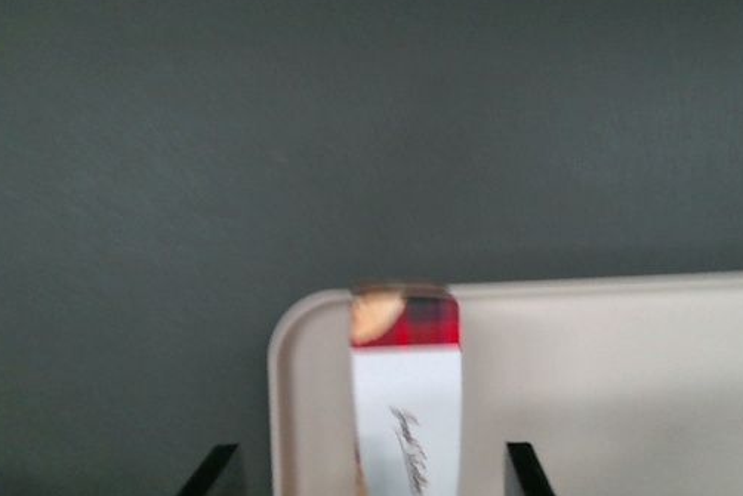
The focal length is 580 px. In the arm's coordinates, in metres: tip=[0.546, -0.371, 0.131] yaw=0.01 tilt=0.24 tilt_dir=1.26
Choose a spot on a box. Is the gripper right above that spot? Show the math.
Box: pixel (404, 464)
Going straight down, the gripper lands at: (368, 438)
Gap right in the image ≈ 0.012 m
Gap up in the image ≈ -0.009 m
Image right, in the arm's axes = (cos(yaw), sin(yaw)) = (cos(0.01), sin(0.01)) = (1.000, 0.010)
Image up, in the arm's axes = (-sin(yaw), cos(yaw)) = (-0.010, 1.000)
Move = gap right × image right + gap up × image up = 0.012 × (1.000, 0.010) + (-0.009) × (-0.010, 1.000) = (0.012, -0.009) m
Goal = tip + move = (0.546, -0.371) + (0.012, -0.009) = (0.558, -0.380) m
Length of the move = √(0.012² + (-0.009)²) = 0.015 m
Lined up (within 0.02 m)? 0.015 < 0.02, so yes
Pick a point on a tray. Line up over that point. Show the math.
Tray: pixel (674, 443)
Going straight down, the gripper lands at: (368, 438)
Gap right in the image ≈ 0.159 m
Gap up in the image ≈ -0.031 m
Image right, in the arm's axes = (cos(yaw), sin(yaw)) = (cos(0.01), sin(0.01)) = (1.000, 0.010)
Image up, in the arm's axes = (-sin(yaw), cos(yaw)) = (-0.010, 1.000)
Move = gap right × image right + gap up × image up = 0.159 × (1.000, 0.010) + (-0.031) × (-0.010, 1.000) = (0.159, -0.029) m
Goal = tip + move = (0.546, -0.371) + (0.159, -0.029) = (0.705, -0.400) m
Length of the move = √(0.159² + (-0.029)²) = 0.162 m
Lined up before the move (within 0.02 m)? 0.162 ≥ 0.02, so no
